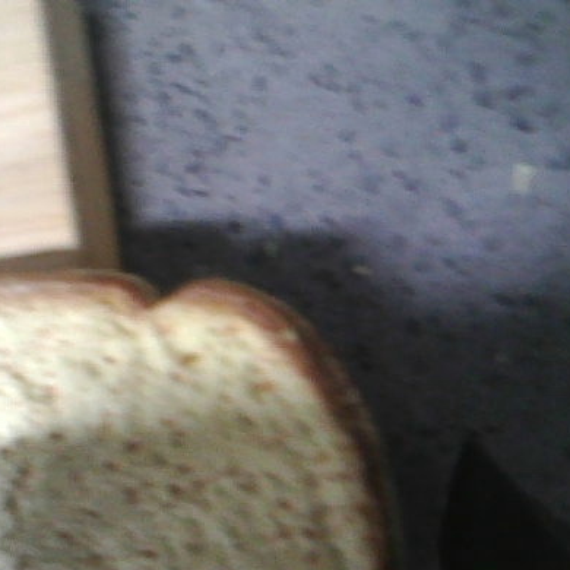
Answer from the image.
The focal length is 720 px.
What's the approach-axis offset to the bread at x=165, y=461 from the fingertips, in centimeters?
0.7 cm

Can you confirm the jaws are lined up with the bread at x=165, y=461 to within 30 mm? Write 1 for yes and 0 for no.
1

